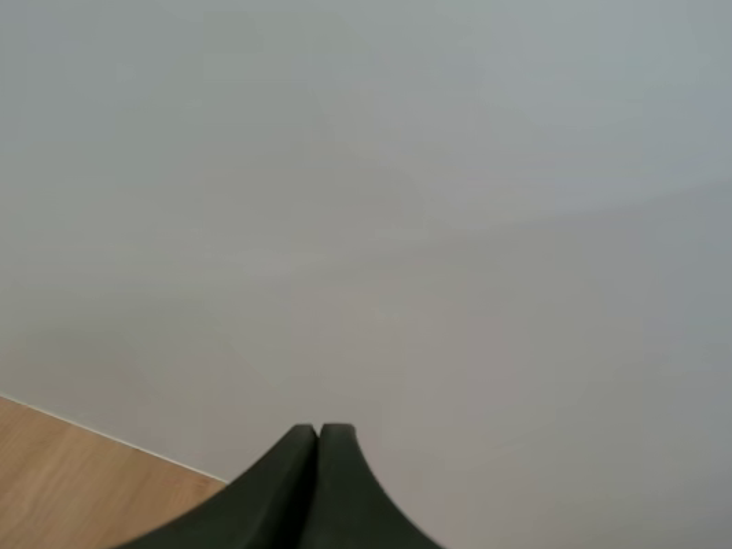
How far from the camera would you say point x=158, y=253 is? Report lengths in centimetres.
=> 36.6 centimetres
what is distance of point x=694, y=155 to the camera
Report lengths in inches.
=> 10.2 inches
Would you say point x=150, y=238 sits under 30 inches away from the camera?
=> yes
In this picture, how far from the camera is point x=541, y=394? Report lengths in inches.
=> 14.0 inches
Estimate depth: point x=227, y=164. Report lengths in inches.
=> 12.5 inches
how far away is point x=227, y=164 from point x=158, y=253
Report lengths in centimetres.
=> 9.1 centimetres
